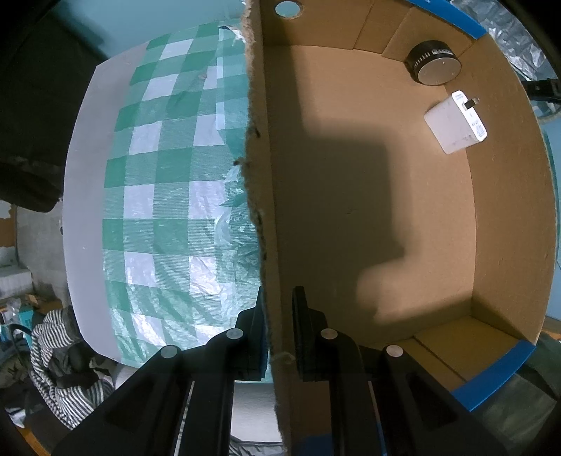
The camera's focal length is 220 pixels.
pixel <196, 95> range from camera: 0.155 metres
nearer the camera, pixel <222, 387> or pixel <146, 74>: pixel <222, 387>
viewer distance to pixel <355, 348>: 0.067 metres
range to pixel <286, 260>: 0.161 metres
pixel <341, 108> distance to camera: 0.156 metres
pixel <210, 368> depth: 0.058 metres
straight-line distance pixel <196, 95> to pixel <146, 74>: 0.086 metres
